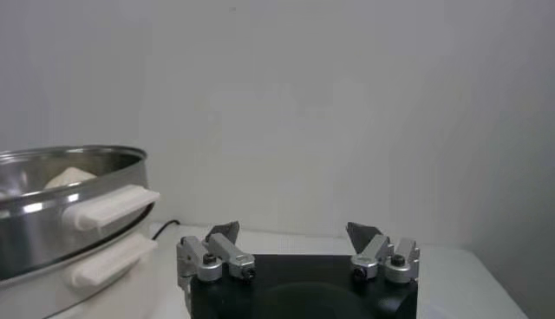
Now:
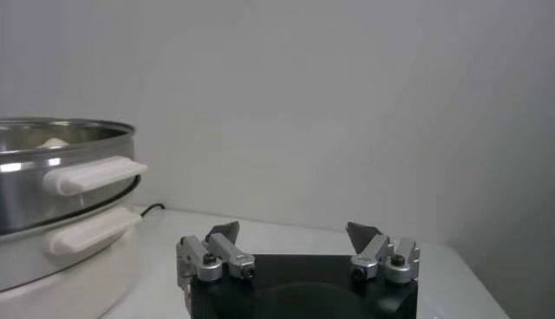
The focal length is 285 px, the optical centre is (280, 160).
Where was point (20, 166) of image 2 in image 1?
[41, 205]
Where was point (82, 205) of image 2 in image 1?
[101, 235]
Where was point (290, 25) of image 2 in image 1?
[292, 38]
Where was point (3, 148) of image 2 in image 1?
[24, 180]
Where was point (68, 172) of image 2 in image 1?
[86, 208]
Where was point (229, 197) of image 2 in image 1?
[241, 210]
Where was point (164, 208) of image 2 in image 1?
[179, 224]
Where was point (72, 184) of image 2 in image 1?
[89, 219]
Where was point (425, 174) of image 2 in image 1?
[437, 179]
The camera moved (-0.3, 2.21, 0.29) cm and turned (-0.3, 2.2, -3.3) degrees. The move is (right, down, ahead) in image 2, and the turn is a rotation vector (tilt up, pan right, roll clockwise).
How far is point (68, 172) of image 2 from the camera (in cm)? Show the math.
Match in image 1: (86, 208)
Lens distortion: small
Corrected for the turn = (86, 208) rotated by (0.3, -2.2, 3.3) degrees = (67, 196)
Shift in y = 196 - 172 = 24 px
Pixels from centre = 196 - 160 = 36 px
Depth = (focal length · move down - pixels from centre · move ahead) / shift = (285 · 2.21 - 36 · 0.29) / 24 = (629.85 - 10.44) / 24 = 619.41 / 24 = 25.8 cm
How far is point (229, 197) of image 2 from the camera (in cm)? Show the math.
Match in image 1: (241, 210)
Lens distortion: small
Corrected for the turn = (241, 210) rotated by (0.3, -2.2, 3.3) degrees = (227, 206)
Shift in y = 206 - 197 = 9 px, too small to triangulate
Depth ≈ 63.7 cm
